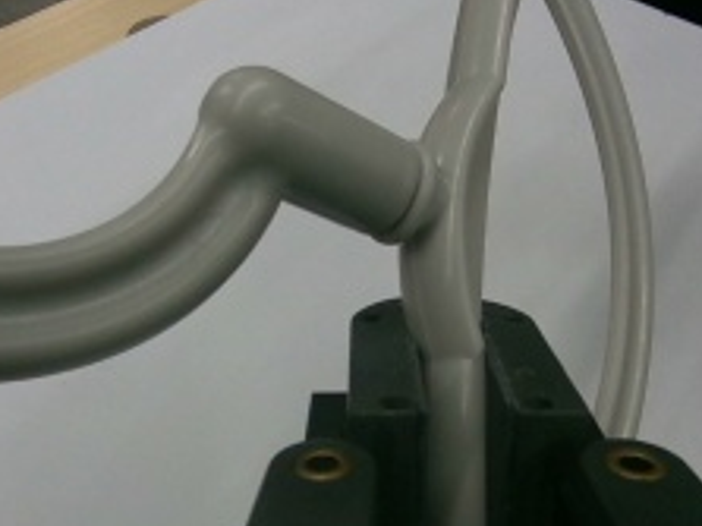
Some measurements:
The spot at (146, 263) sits 2.7 inches from the camera.
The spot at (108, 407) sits 10.8 inches from the camera.
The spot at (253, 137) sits 2.8 inches from the camera.
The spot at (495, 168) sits 15.1 inches from the camera.
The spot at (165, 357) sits 11.5 inches from the camera.
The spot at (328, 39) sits 18.0 inches from the camera.
